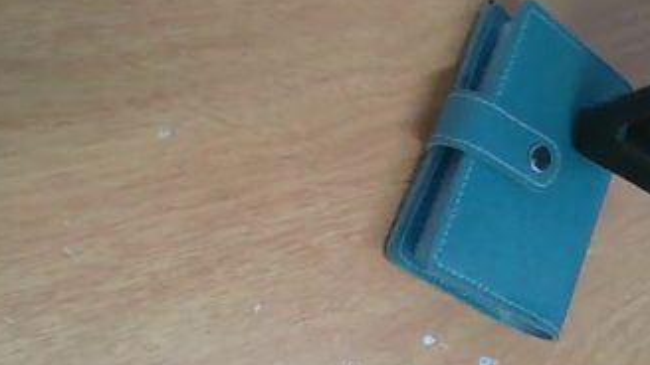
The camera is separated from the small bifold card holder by 0.267 m.
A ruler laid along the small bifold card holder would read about 0.104 m.
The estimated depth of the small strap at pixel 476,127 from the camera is 0.260 m.
